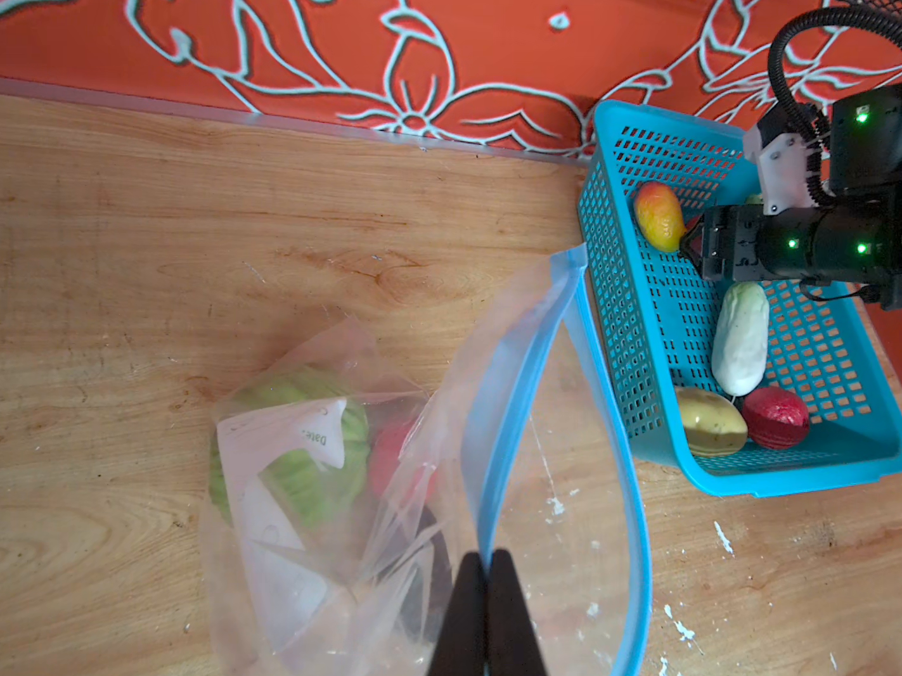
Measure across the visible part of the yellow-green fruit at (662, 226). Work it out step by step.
True size: about 8.0 cm
Endpoints: (648, 182), (671, 251)
Size in the image = sqrt((671 - 648)^2 + (251 - 182)^2) = 73 px
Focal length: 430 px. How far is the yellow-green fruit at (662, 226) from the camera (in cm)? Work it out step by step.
Depth = focal length * true size / size in the image = 430 * 8.0 / 73 = 47.1 cm
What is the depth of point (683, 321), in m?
0.49
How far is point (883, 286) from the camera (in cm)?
30.5
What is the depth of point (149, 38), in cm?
36.6
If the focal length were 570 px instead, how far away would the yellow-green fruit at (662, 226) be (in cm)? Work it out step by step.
Depth = focal length * true size / size in the image = 570 * 8.0 / 73 = 62.5 cm
